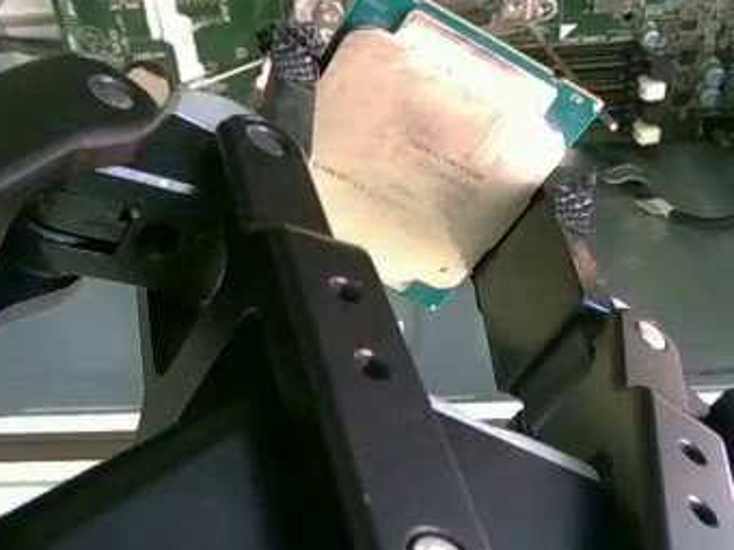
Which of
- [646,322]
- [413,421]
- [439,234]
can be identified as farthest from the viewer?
[439,234]

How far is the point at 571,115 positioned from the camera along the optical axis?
143mm

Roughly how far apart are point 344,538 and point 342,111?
8.9cm

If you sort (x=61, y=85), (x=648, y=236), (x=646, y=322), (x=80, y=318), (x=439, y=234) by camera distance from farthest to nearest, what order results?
(x=648, y=236) > (x=80, y=318) > (x=439, y=234) > (x=646, y=322) > (x=61, y=85)

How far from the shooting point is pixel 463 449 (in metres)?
0.09

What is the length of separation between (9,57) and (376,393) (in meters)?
0.33

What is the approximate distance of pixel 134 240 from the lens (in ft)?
0.34

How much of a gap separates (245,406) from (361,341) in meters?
0.01

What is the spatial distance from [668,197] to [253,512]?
0.982 feet

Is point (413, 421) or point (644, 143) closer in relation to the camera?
point (413, 421)

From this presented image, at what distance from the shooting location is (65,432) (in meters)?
0.25

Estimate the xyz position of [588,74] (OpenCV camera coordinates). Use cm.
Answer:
(8.8, -8.0, 33.8)

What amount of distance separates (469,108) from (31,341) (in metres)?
0.20

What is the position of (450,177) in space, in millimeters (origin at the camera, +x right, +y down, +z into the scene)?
(14, -17, 145)

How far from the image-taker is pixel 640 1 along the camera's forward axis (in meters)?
0.32

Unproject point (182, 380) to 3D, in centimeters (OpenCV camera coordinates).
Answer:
(-2.1, 1.2, 9.7)

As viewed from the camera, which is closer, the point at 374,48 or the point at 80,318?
the point at 374,48

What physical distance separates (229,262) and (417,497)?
0.04 m

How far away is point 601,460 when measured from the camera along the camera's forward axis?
0.10 m

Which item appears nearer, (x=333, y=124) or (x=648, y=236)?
(x=333, y=124)

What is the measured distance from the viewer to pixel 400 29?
13.6cm

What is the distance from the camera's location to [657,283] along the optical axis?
29.8 centimetres

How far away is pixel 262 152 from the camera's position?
10.9 centimetres
